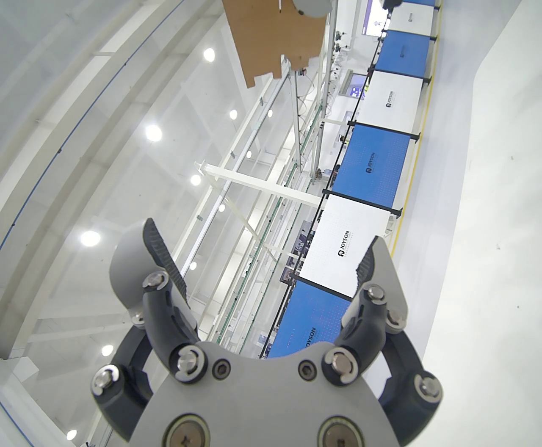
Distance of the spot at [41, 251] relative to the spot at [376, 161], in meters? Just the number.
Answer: 5.82
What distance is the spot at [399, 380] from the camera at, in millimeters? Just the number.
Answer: 70
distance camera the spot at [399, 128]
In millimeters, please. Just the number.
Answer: 3257
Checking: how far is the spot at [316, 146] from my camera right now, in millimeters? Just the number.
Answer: 6112
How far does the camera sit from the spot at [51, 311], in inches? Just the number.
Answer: 125
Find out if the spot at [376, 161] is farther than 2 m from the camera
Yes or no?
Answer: yes
